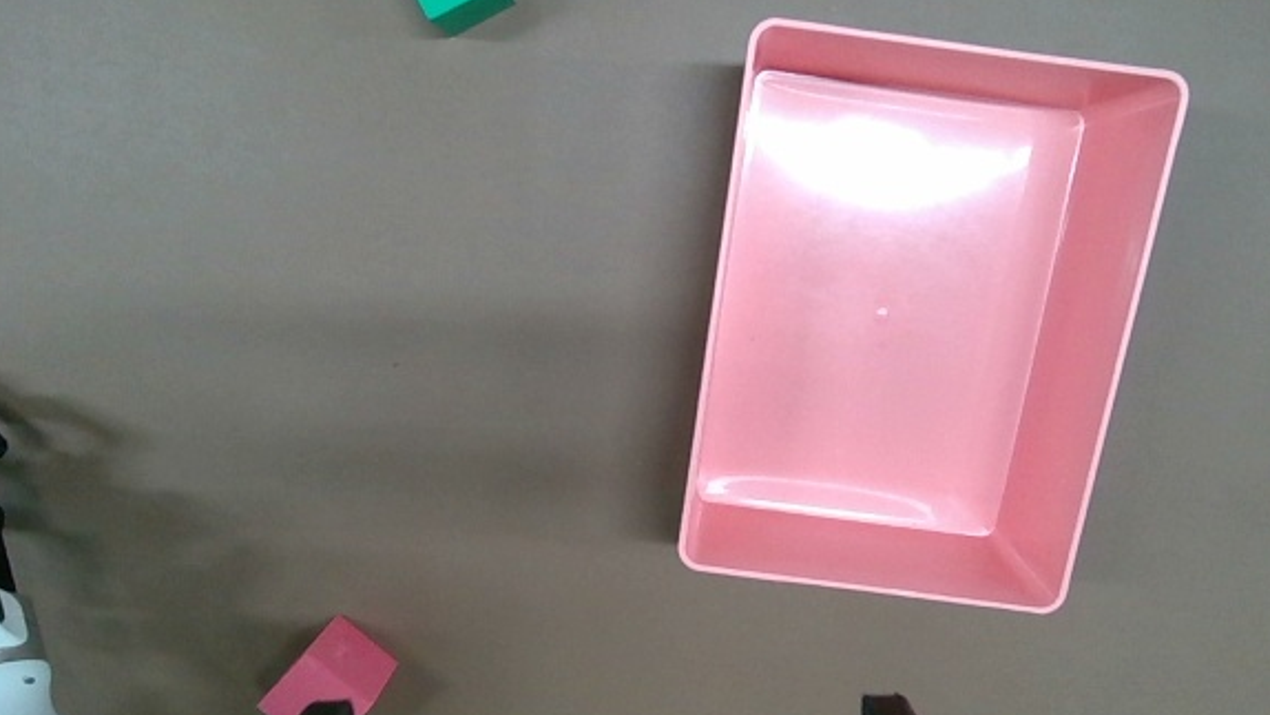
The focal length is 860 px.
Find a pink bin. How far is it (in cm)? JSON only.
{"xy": [925, 306], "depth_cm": 58.9}
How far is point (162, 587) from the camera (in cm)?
65.7
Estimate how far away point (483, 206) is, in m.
0.585
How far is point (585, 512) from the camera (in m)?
0.632
